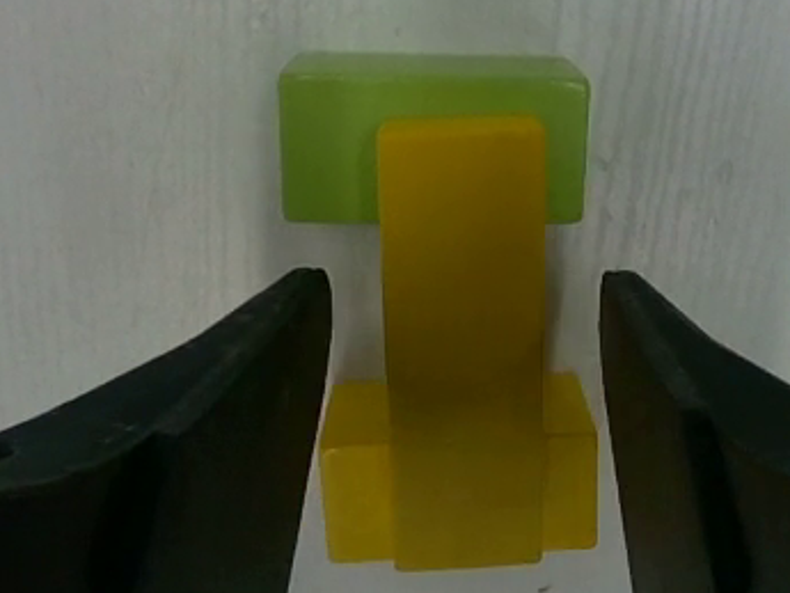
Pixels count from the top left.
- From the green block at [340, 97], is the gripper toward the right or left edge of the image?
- right
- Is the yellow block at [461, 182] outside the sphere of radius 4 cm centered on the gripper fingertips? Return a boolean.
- false
